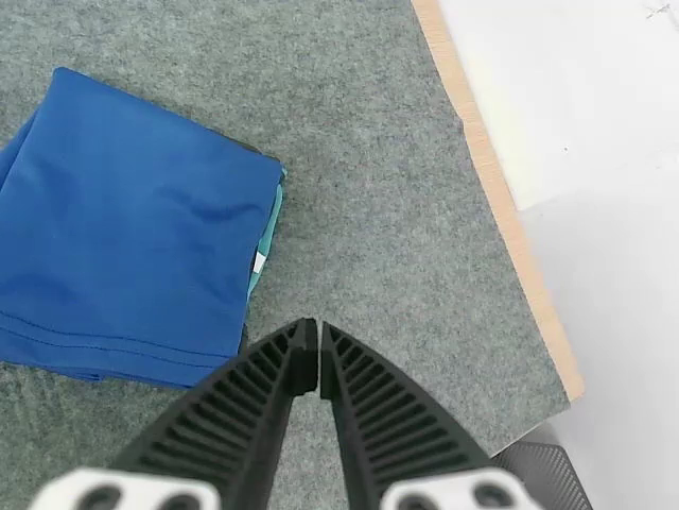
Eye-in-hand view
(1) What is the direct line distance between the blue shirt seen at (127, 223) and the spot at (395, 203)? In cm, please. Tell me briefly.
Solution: Somewhere around 22.8 centimetres.
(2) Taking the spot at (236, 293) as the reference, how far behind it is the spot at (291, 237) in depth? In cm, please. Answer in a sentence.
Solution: The spot at (291, 237) is farther by 9.6 centimetres.
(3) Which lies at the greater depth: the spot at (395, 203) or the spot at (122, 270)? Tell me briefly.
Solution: the spot at (395, 203)
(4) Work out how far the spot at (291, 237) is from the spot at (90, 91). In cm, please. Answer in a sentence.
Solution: They're about 16.4 centimetres apart.
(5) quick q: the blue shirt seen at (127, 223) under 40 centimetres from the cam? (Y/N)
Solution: Y.
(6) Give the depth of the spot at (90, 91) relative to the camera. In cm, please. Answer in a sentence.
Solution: It's roughly 28.8 centimetres from the lens.
